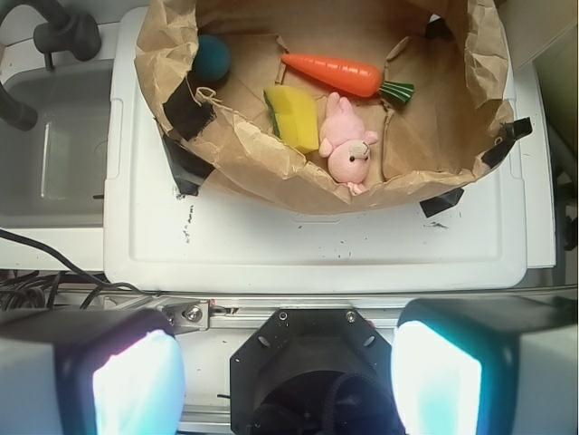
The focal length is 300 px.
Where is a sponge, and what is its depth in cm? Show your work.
Pixel: (294, 118)
Edges: (285, 85), (307, 152)
Apparent size = sqrt((307 - 285)^2 + (152 - 85)^2) = 71 px
True size: about 5.9 cm
Distance = focal length * true size / apparent size = 300 * 5.9 / 71 = 24.9 cm
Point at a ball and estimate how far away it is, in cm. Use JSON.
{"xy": [212, 56], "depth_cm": 25.9}
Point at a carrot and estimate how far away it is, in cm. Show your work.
Pixel: (340, 73)
Edges: (283, 55), (411, 95)
Apparent size = sqrt((411 - 283)^2 + (95 - 55)^2) = 134 px
True size: about 12.4 cm
Distance = focal length * true size / apparent size = 300 * 12.4 / 134 = 27.8 cm
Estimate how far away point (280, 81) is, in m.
0.282
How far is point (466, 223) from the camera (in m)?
0.272
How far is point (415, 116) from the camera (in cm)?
28.2
